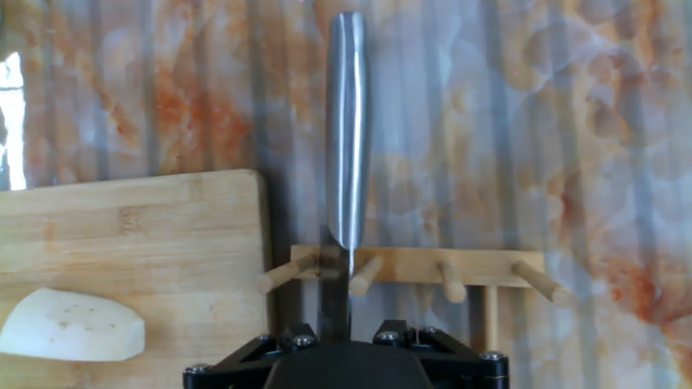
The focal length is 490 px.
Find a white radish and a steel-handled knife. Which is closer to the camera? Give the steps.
White radish: at (70, 323), depth ≈ 30.6 cm
Steel-handled knife: at (346, 129), depth ≈ 23.8 cm
Comparison: 23.8 < 30.6
Answer: steel-handled knife
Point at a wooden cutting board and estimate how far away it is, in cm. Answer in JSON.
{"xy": [129, 226], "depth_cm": 33.3}
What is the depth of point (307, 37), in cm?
33.8
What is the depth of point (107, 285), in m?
0.333
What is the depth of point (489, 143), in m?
0.317
